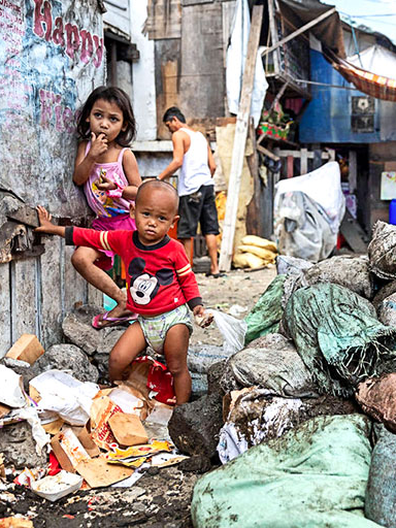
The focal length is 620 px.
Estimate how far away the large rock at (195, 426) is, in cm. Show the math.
Opposite edges: (209, 394), (209, 459)
Real size ~ 29.9 cm
Apparent size = 459 - 394 = 65 px
Depth = focal length * real size / apparent size = 620 * 29.9 / 65 = 285.2 cm
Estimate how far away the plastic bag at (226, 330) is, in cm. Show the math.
Opposite edges: (210, 309), (231, 355)
Real size ~ 31.4 cm
Apparent size = sqrt((231 - 210)**2 + (355 - 309)**2) = 51 px
Depth = focal length * real size / apparent size = 620 * 31.4 / 51 = 381.7 cm
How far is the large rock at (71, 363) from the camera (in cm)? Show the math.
Opposite edges: (36, 363), (99, 377)
Real size ~ 35.1 cm
Apparent size = sqrt((99 - 36)**2 + (377 - 363)**2) = 65 px
Depth = focal length * real size / apparent size = 620 * 35.1 / 65 = 334.8 cm
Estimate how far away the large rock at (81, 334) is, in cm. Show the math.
Opposite edges: (62, 320), (99, 348)
Real size ~ 27.6 cm
Apparent size = sqrt((99 - 62)**2 + (348 - 320)**2) = 46 px
Depth = focal length * real size / apparent size = 620 * 27.6 / 46 = 372.0 cm
